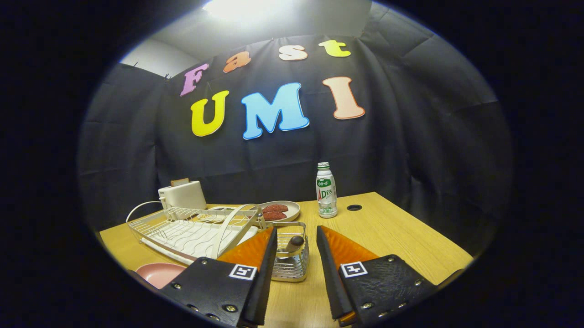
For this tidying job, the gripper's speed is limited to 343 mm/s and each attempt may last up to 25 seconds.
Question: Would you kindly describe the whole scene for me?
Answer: Through a round fisheye view, two gripper fingers with orange inner parts reach over a light wooden table. On the table are a dish rack, a small wire basket, a plate and a bottle. Behind it hangs a dark curtain decorated with large colourful letters.

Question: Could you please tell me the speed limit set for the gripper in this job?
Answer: The gripper's speed limit is 343 mm/s.

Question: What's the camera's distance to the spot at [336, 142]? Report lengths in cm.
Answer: 69.5 cm.

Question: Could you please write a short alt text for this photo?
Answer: A fisheye view of a gripper facing a table with kitchen items in front of a dark curtain with colourful letters.

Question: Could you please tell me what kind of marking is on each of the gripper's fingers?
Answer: A black-and-white square marker

